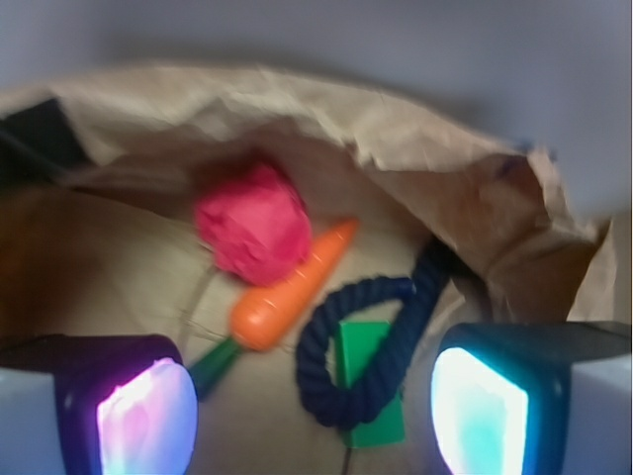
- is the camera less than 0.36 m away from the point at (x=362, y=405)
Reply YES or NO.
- YES
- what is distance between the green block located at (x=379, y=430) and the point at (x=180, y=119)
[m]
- 0.160 m
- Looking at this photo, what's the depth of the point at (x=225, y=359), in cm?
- 15.3 cm
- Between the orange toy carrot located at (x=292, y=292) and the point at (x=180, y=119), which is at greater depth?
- the orange toy carrot located at (x=292, y=292)
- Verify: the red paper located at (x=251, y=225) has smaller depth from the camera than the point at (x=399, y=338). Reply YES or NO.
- YES
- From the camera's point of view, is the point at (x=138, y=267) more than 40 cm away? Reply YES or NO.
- NO
